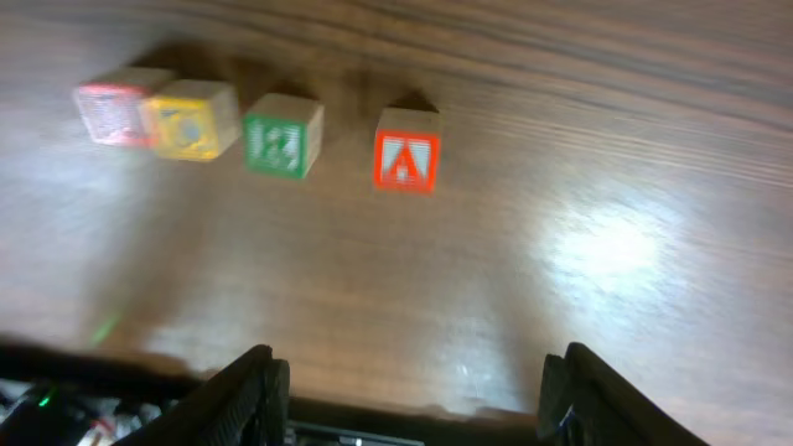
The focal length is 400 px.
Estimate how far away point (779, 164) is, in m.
0.203
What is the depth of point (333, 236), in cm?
25.6
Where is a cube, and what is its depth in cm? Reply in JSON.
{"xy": [193, 110], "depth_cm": 18.1}
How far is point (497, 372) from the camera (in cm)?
32.5
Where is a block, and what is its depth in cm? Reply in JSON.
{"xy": [285, 118], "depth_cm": 18.4}
